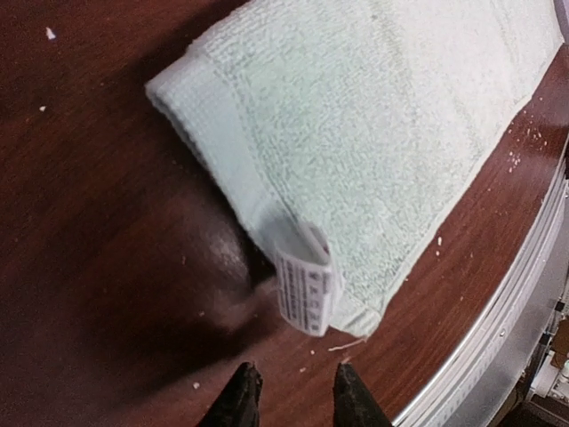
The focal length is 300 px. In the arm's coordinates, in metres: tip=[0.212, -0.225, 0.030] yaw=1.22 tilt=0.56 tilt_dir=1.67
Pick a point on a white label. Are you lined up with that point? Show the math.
White label: at (308, 285)
Spot straight below the gripper: (268, 347)
Offset right in the picture ≈ 0.004 m
Offset up in the picture ≈ 0.035 m
Picture right, in the arm's axes = (cos(yaw), sin(yaw)) = (cos(1.22), sin(1.22)) = (0.344, 0.939)
Picture up, in the arm's axes = (-sin(yaw), cos(yaw)) = (-0.939, 0.344)
Move = offset right × picture right + offset up × picture up = 0.004 × (0.344, 0.939) + 0.035 × (-0.939, 0.344) = (-0.031, 0.016) m
Goal = tip + move = (0.212, -0.225) + (-0.031, 0.016) = (0.181, -0.209) m
Length of the move = √((-0.031)² + 0.016²) = 0.035 m
Lined up (within 0.02 m)? 0.035 ≥ 0.02, so no
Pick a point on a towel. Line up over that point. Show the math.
Towel: at (350, 117)
Spot straight below the gripper: (268, 347)
Offset right in the picture ≈ 0.028 m
Offset up in the picture ≈ 0.087 m
Picture right, in the arm's axes = (cos(yaw), sin(yaw)) = (cos(1.22), sin(1.22)) = (0.344, 0.939)
Picture up, in the arm's axes = (-sin(yaw), cos(yaw)) = (-0.939, 0.344)
Move = offset right × picture right + offset up × picture up = 0.028 × (0.344, 0.939) + 0.087 × (-0.939, 0.344) = (-0.072, 0.056) m
Goal = tip + move = (0.212, -0.225) + (-0.072, 0.056) = (0.140, -0.169) m
Length of the move = √((-0.072)² + 0.056²) = 0.091 m
Lined up already (within 0.02 m)? 0.091 ≥ 0.02, so no
